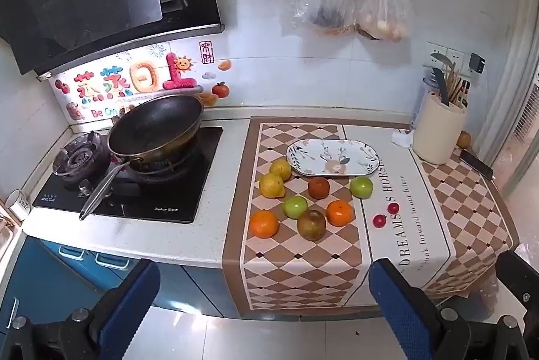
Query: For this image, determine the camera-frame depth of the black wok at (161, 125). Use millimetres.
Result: 780 mm
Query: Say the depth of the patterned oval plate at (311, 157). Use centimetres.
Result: 74.3 cm
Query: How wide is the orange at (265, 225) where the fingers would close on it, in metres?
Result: 0.066 m
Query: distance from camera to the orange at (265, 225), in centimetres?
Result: 55.6 cm
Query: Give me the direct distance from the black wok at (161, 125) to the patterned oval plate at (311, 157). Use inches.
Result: 19.5 in
